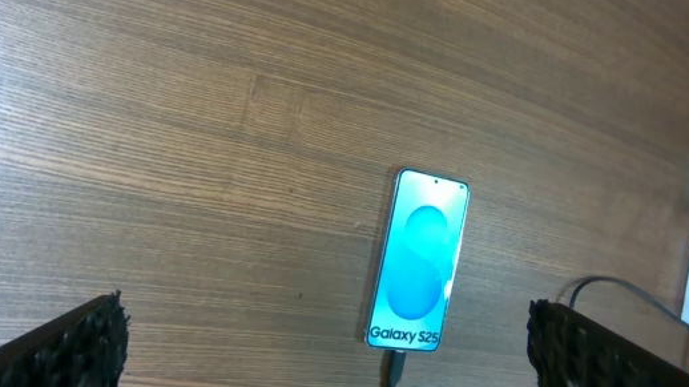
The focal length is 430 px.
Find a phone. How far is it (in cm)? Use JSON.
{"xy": [422, 242], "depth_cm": 35.6}
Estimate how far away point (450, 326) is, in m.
0.377
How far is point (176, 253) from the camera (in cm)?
29.6
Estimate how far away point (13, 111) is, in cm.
26.2
